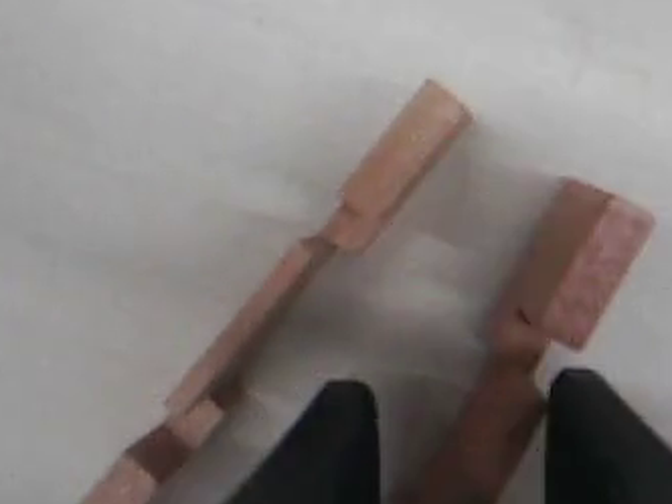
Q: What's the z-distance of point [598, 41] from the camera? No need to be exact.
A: Approx. 14 centimetres
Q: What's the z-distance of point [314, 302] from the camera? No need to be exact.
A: Approx. 14 centimetres
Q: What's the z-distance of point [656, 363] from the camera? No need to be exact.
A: Approx. 14 centimetres
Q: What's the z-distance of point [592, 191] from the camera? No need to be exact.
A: Approx. 13 centimetres
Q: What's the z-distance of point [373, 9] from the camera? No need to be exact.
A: Approx. 14 centimetres
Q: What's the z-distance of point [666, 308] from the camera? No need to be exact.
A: Approx. 14 centimetres
